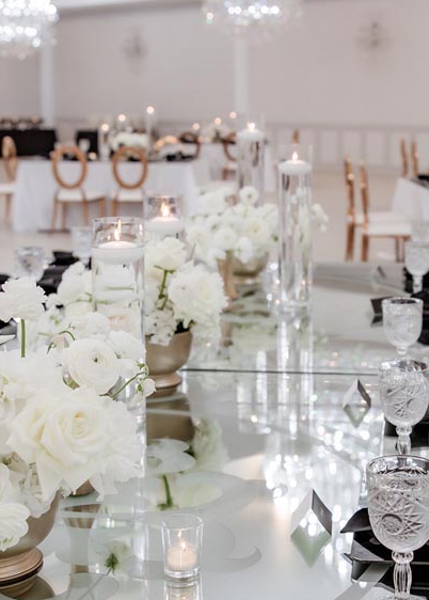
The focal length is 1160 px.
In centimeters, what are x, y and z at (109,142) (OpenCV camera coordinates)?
(-113, -170, 1258)

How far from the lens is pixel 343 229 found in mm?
11560

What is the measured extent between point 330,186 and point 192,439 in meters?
14.7

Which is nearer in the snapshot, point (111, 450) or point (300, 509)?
point (111, 450)

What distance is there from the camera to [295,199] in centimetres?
329

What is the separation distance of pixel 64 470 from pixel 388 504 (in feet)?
1.24

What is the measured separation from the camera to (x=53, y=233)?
11632 millimetres

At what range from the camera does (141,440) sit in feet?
6.37

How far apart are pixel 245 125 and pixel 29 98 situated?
62.9 feet

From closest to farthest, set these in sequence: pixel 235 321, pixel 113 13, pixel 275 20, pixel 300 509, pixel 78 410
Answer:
pixel 78 410 → pixel 300 509 → pixel 235 321 → pixel 275 20 → pixel 113 13

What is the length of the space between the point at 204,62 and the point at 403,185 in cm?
1101

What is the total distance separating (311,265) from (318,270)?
689mm

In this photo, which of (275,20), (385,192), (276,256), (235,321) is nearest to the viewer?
(235,321)

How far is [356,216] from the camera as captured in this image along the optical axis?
9.44m

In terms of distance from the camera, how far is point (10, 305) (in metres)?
1.66

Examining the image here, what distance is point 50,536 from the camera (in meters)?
1.60

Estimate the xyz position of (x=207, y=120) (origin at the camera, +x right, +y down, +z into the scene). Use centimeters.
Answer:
(-12, -312, 2031)

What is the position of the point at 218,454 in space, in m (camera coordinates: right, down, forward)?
(0.01, 0.26, 1.97)

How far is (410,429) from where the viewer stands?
2.03 meters

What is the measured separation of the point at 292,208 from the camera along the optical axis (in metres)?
3.29

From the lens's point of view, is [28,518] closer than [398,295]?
Yes

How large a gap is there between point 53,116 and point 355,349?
1986 centimetres

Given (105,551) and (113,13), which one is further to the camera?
(113,13)
